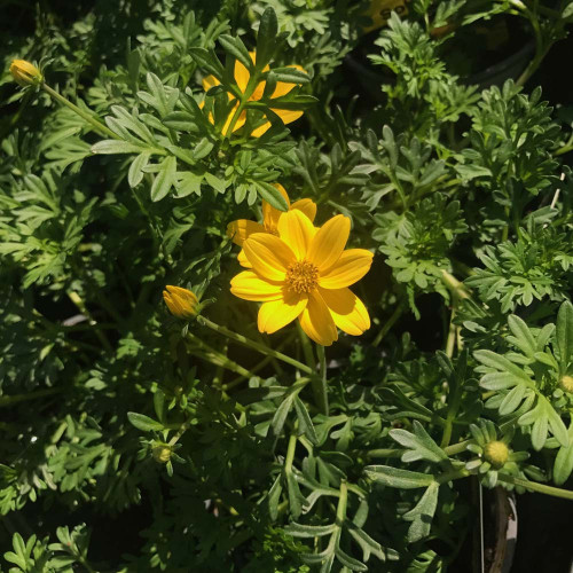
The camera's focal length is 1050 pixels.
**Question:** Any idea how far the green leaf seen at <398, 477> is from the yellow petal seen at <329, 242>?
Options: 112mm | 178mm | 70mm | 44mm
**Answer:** 70mm

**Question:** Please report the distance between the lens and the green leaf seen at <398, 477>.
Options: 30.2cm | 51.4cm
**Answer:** 30.2cm

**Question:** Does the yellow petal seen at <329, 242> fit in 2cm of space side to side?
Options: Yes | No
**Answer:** Yes

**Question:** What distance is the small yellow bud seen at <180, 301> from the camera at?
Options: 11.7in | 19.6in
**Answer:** 11.7in

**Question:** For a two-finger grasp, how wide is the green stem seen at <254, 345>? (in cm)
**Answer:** 0.2cm

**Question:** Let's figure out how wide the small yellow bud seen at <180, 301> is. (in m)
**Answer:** 0.008m

